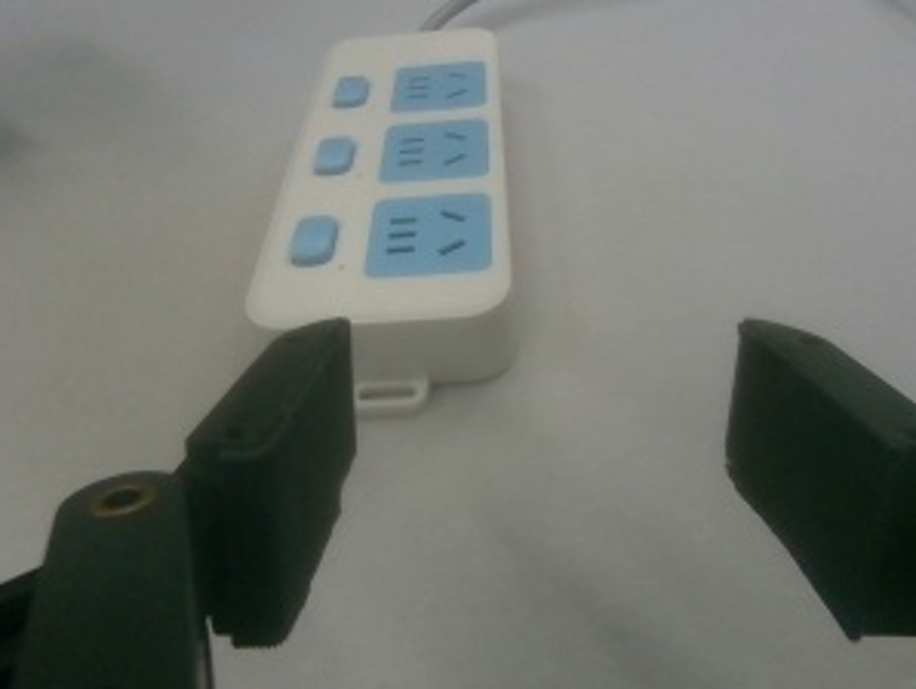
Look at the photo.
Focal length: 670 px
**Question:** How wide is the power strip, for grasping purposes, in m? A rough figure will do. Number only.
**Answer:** 0.07

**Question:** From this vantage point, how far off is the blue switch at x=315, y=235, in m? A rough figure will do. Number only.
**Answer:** 0.19

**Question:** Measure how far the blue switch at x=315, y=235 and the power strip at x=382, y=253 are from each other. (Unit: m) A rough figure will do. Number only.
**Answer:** 0.02

